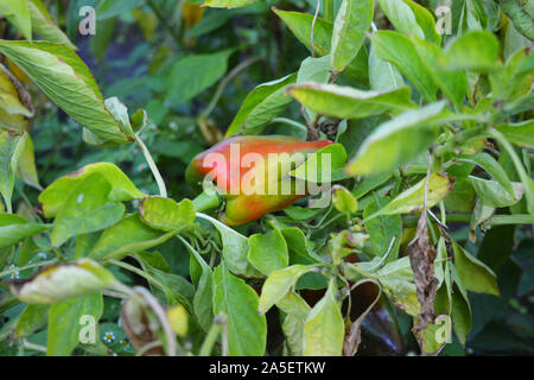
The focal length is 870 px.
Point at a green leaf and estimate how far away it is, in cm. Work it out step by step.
Location: (350, 100)
Endpoints: (291, 94), (413, 105)
Apparent span = √((413 - 291)² + (105 - 94)²) = 122 px
Real span ≈ 7.2 cm
Depth = focal length · real span / apparent span = 870 · 7.2 / 122 = 51.3 cm
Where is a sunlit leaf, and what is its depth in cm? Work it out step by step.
Location: (240, 314)
Endpoints: (221, 264), (255, 355)
Apparent span = √((255 - 221)² + (355 - 264)²) = 97 px
Real span ≈ 6.9 cm
Depth = focal length · real span / apparent span = 870 · 6.9 / 97 = 61.9 cm
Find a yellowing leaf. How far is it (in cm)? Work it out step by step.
Location: (63, 282)
Endpoints: (13, 292), (110, 273)
Apparent span = √((110 - 13)² + (292 - 273)²) = 99 px
Real span ≈ 5.9 cm
Depth = focal length · real span / apparent span = 870 · 5.9 / 99 = 51.8 cm
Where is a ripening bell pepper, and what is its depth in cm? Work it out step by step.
Location: (247, 166)
Endpoints: (194, 188), (331, 143)
Apparent span = √((331 - 194)² + (188 - 143)²) = 144 px
Real span ≈ 11.0 cm
Depth = focal length · real span / apparent span = 870 · 11.0 / 144 = 66.5 cm
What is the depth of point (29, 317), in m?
0.60
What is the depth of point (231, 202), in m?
0.65
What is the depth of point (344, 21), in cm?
61.8
